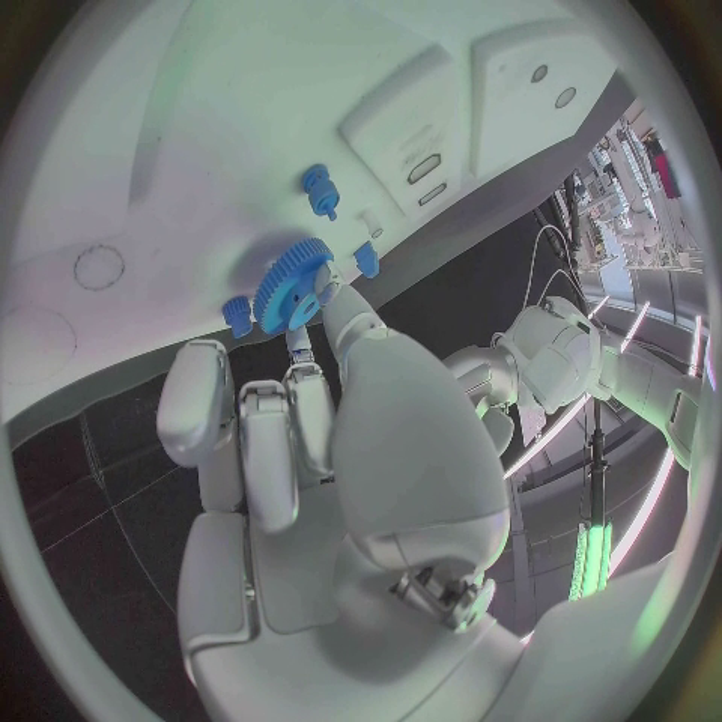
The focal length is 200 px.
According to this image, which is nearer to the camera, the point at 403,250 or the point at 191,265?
the point at 191,265

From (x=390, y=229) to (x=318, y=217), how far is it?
9.5cm

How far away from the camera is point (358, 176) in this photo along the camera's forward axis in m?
0.10

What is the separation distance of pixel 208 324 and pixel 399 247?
0.23 metres

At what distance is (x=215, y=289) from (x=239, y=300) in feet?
0.09

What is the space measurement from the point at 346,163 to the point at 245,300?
0.363 ft

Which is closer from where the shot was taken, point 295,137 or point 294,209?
point 295,137

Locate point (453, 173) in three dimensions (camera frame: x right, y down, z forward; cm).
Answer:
(7.5, -11.3, 11.8)

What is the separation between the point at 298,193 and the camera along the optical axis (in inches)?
3.51

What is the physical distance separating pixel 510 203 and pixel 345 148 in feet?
1.26

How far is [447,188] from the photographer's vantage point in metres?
0.14

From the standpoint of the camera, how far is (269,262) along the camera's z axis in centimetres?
13.0

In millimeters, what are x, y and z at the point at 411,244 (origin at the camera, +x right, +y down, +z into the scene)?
(78, -127, 253)

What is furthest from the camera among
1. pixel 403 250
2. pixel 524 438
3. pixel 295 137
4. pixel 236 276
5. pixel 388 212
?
pixel 524 438

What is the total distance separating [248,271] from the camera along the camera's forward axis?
0.12m

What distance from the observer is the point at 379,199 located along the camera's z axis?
5.05 inches

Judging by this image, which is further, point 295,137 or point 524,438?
point 524,438

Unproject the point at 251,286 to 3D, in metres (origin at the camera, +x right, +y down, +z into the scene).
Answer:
(-0.079, -0.046, 0.143)

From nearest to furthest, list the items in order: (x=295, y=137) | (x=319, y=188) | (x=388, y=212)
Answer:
(x=295, y=137)
(x=319, y=188)
(x=388, y=212)

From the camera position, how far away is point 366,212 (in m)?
0.14

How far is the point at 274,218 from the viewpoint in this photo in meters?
0.10

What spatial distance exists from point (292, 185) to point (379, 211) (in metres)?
0.08

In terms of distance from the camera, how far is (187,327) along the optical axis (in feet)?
0.42
